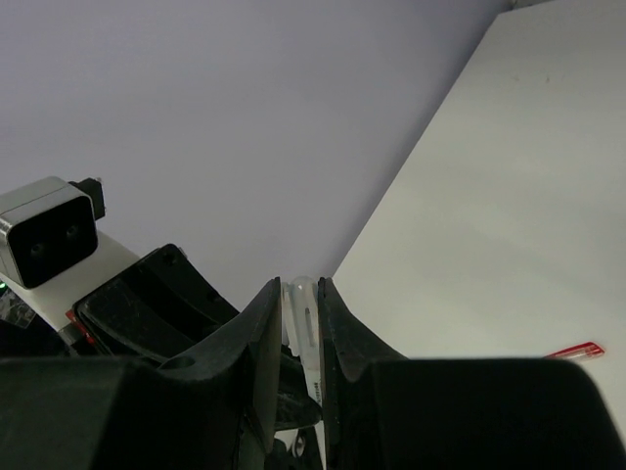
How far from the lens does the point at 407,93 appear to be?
0.639 meters

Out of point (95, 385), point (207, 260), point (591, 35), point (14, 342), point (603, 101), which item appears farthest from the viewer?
point (207, 260)

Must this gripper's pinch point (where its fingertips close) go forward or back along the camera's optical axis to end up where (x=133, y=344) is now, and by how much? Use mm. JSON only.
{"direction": "forward", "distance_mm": 30}

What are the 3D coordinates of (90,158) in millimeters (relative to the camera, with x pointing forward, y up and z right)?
(514, 107, -301)

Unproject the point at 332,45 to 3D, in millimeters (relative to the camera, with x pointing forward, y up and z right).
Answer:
(574, 287, 26)

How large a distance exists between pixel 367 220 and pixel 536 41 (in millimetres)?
364

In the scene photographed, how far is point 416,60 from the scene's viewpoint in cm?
62.5

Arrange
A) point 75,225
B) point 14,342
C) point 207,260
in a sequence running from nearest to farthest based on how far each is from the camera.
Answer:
point 75,225
point 14,342
point 207,260

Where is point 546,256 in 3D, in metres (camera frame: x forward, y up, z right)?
(0.391, -0.019, 0.236)

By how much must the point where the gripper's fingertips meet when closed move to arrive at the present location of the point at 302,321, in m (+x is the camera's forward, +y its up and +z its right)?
(0.004, -0.014, 0.000)

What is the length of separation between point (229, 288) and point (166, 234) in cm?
13.7

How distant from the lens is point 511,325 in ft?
1.275

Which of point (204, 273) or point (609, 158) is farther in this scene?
point (204, 273)

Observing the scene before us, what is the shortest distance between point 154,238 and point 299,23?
379mm

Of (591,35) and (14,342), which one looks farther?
(591,35)

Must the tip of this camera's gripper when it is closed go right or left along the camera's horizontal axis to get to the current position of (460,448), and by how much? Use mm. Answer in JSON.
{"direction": "right", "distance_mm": 17}

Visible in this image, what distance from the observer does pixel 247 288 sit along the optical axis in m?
0.664

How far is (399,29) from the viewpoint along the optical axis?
599mm

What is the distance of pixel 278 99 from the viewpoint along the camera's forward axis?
0.574m

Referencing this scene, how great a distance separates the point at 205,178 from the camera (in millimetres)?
578

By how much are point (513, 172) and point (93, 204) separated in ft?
1.482

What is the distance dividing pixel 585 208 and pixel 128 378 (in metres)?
0.452

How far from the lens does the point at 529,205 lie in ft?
1.415

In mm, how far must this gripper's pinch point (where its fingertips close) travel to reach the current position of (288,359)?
52

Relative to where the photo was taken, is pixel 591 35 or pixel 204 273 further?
pixel 204 273

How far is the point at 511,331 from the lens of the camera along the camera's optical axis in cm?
38.6

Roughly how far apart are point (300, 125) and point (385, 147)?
0.513 feet
